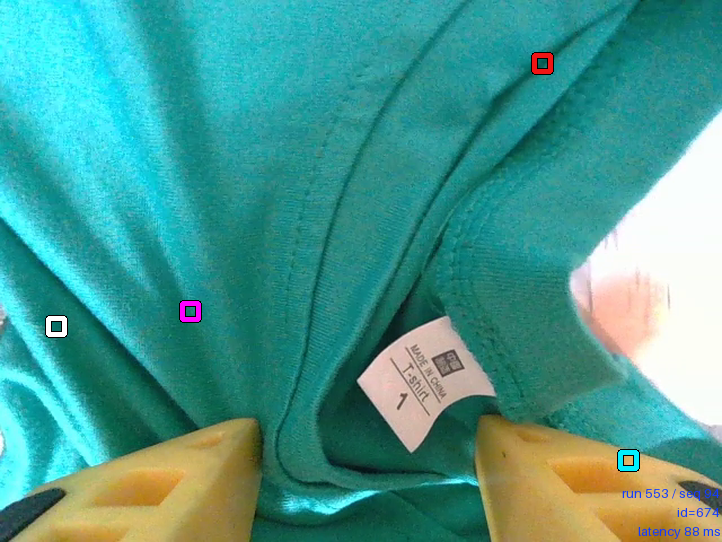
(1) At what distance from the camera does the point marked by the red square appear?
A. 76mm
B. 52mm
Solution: A. 76mm
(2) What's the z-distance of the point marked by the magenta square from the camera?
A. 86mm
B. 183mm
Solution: A. 86mm
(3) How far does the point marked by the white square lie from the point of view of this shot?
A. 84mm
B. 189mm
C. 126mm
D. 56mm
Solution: A. 84mm
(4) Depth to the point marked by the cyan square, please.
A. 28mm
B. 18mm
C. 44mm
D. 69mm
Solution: D. 69mm
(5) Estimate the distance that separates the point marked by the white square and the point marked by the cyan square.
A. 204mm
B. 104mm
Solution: B. 104mm
